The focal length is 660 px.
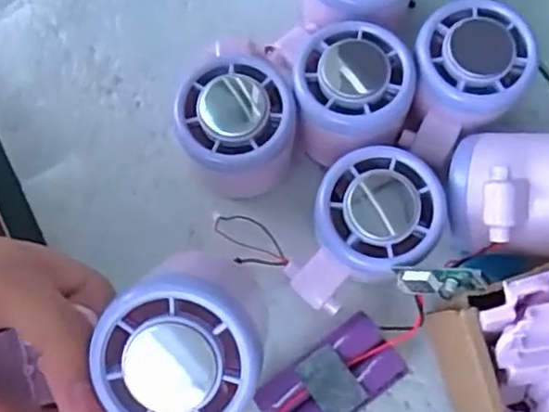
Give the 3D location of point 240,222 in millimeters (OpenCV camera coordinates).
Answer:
(-17, 8, 334)

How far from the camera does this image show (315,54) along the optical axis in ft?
1.029

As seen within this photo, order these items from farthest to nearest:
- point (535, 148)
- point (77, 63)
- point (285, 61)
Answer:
point (77, 63), point (285, 61), point (535, 148)

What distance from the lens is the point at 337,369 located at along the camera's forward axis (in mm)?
299

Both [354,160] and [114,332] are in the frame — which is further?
[354,160]

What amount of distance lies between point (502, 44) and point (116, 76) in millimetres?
201

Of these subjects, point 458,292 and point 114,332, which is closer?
point 114,332

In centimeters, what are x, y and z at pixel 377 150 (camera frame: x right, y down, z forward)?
(4.5, -2.4, 29.0)

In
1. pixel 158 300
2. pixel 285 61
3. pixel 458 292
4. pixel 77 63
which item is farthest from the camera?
pixel 77 63

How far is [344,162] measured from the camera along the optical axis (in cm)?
29.2

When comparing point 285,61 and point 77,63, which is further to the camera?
point 77,63

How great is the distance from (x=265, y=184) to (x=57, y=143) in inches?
4.49

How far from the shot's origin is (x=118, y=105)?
361mm

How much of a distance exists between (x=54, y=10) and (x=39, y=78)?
4.1 cm

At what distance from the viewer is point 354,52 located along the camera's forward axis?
307mm

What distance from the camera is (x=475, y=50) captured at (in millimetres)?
313

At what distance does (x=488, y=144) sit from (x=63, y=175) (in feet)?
0.698

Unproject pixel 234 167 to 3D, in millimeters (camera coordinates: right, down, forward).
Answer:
(-18, -17, 295)

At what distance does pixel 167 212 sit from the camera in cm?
33.8

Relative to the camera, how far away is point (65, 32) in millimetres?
370

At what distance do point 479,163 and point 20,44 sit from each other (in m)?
0.257

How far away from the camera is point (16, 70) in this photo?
36.8cm

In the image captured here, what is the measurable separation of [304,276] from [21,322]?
127 millimetres
